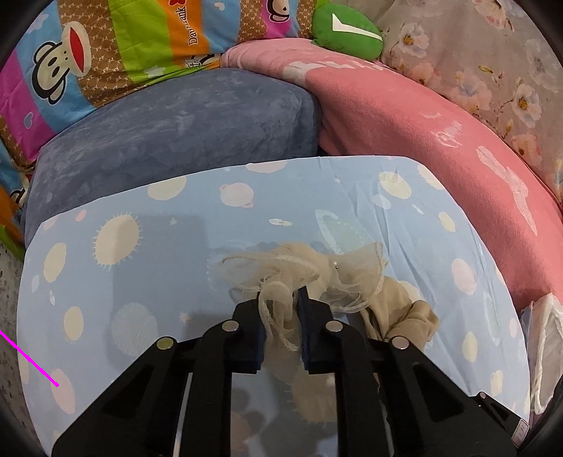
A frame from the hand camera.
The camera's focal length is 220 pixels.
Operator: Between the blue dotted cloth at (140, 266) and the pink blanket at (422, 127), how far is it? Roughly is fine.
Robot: 0.47 metres
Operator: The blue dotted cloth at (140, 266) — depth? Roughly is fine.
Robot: 0.16 metres
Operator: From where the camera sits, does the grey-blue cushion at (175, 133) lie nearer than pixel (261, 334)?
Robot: no
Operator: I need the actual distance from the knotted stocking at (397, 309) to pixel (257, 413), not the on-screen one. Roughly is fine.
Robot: 0.12 metres
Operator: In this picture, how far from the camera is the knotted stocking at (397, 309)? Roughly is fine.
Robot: 0.13 metres
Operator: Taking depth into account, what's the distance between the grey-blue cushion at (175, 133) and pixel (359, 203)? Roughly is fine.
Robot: 0.31 metres
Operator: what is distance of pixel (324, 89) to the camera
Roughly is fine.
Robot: 0.42 metres
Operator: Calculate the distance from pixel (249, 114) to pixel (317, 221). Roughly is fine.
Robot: 0.30 metres
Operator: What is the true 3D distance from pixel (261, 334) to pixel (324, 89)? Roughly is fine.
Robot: 0.51 metres
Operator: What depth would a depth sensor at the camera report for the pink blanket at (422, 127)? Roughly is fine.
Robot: 0.31 metres
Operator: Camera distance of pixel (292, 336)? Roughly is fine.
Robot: 0.10 metres
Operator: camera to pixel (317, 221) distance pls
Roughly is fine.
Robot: 0.20 metres
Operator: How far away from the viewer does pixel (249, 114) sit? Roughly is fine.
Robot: 0.39 metres
